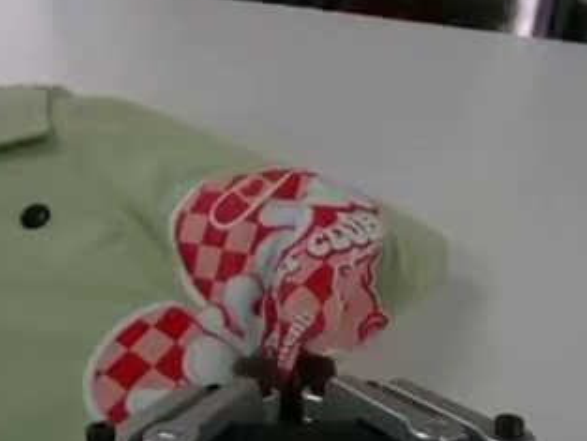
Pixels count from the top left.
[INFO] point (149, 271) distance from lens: 27.6cm
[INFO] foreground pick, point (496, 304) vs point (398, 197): Point (496, 304)
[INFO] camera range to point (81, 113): 39.1cm
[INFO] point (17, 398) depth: 21.6cm
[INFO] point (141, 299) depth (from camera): 25.9cm
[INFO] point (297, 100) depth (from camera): 44.6cm
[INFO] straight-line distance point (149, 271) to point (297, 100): 21.3cm
